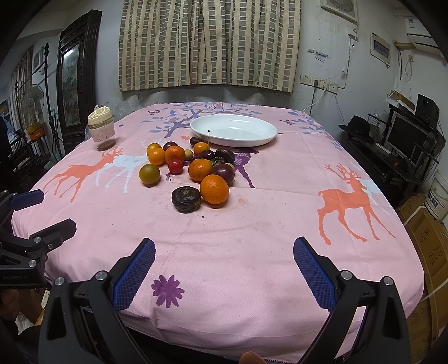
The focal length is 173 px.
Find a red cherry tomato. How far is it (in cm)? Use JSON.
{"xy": [175, 167], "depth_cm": 31.6}
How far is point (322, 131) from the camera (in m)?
0.579
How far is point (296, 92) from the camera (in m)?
1.117
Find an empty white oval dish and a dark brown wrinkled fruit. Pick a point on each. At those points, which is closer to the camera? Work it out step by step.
Empty white oval dish: pixel (260, 140), depth ≈ 39.8 cm
Dark brown wrinkled fruit: pixel (186, 199), depth ≈ 24.0 cm
Compare the depths: 24.0 < 39.8
Closer to the camera: dark brown wrinkled fruit
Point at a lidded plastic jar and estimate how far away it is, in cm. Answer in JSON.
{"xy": [101, 128], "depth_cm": 37.7}
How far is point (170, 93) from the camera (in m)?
1.223
